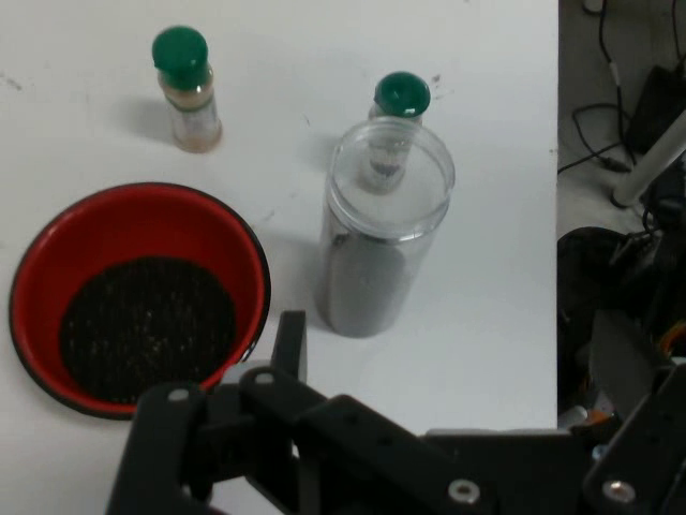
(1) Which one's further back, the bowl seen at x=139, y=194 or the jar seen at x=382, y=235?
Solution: The bowl.
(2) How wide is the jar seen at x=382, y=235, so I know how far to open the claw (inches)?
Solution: 2.3 in.
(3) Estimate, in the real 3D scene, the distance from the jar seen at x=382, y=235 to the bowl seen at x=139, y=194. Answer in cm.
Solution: 19.7 cm.
